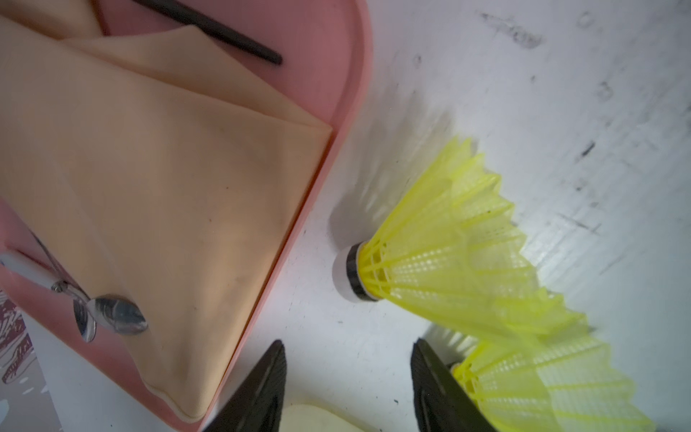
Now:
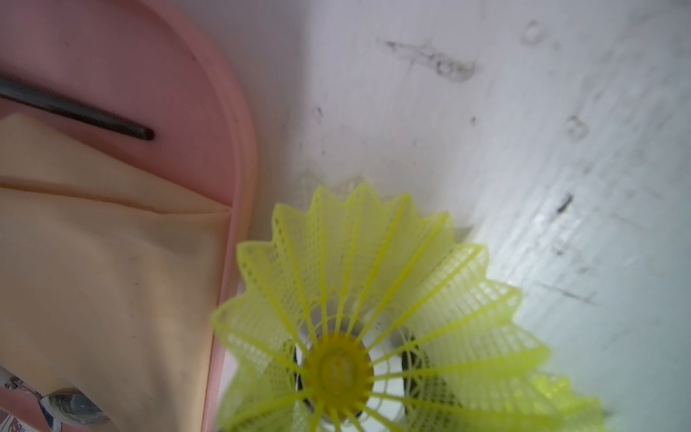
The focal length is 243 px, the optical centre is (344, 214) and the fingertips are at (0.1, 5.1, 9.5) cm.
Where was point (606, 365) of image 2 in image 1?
[599, 288]
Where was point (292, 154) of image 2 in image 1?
[389, 91]
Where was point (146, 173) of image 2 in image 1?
[274, 89]
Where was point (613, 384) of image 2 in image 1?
[602, 304]
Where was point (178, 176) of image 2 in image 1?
[293, 96]
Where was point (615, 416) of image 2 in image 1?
[598, 331]
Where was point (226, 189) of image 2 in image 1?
[333, 111]
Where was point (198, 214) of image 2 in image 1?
[307, 128]
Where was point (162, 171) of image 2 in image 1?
[282, 89]
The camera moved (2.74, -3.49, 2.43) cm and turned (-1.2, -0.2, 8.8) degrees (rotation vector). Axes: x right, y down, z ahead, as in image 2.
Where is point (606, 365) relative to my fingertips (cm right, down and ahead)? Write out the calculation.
In image 1: (599, 288)
Lens distortion: small
With the camera's turn undone = (599, 288) rotated by (1.2, 0.2, -8.8) degrees = (608, 243)
Shift in y = 243 − 365 = -122 px
Pixels from centre = 243 − 214 = 29 px
Depth = (focal length × move down − pixels from centre × move ahead) ÷ shift = (243 × (-3.49) − 29 × 2.43) ÷ (-122) = (-848.07 − 70.47) ÷ (-122) = -918.54 ÷ (-122) = 7.5 cm
Right of the camera ≈ 8.2 cm
Down from the camera ≈ 4.4 cm
From the fingertips = (right, down, depth) − fingertips = (8.2, 4.4, 7.5) − (0.1, 5.1, 9.5) = (8.1, -0.7, -2.0) cm
If I closed now, would that point be between the fingertips? no
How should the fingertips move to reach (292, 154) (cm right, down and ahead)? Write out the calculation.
In image 1: (389, 91)
Lens distortion: small
With the camera's turn undone = (389, 91) rotated by (1.2, 0.2, -8.8) degrees = (370, 79)
Shift in x = 370 − 292 = 78 px
Pixels from centre = 370 − 344 = 26 px
Depth = (focal length × move right − pixels from centre × move ahead) ÷ shift = (243 × 2.74 − 26 × 2.43) ÷ 78 = (665.82 − 63.18) ÷ 78 = 602.64 ÷ 78 = 7.7 cm
Right of the camera = (x − centre x) × depth ÷ focal length = (292 − 344) × 7.7 ÷ 243 = -1.6 cm
Down from the camera = (y − centre y) × depth ÷ focal length = (154 − 214) × 7.7 ÷ 243 = -1.9 cm
From the fingertips = (right, down, depth) − fingertips = (-1.6, -1.9, 7.7) − (0.1, 5.1, 9.5) = (-1.7, -7.0, -1.8) cm
If I closed now, would that point be between the fingertips? no
